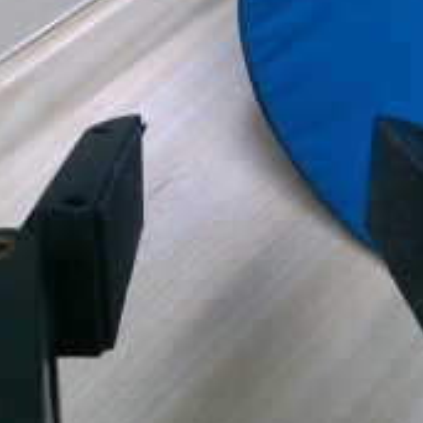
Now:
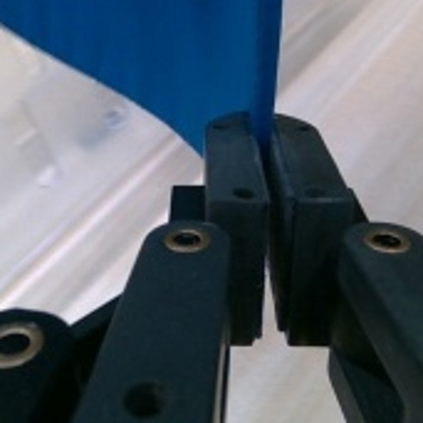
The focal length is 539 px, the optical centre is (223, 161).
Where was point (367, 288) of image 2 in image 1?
on the gripper
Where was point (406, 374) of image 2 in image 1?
on the gripper
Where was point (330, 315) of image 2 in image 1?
on the gripper
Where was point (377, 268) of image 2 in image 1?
on the gripper
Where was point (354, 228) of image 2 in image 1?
on the gripper
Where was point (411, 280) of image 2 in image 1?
on the gripper
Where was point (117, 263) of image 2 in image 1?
out of view
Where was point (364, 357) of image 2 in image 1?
on the gripper
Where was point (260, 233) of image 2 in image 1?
on the gripper
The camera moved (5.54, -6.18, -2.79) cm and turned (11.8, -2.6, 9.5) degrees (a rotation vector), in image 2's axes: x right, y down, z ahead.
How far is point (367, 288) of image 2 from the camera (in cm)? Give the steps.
In image 1: it moves with the camera, so can't triangulate
Depth ≈ 6.8 cm
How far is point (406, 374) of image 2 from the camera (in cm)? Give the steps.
In image 1: it moves with the camera, so can't triangulate
Depth ≈ 5.8 cm
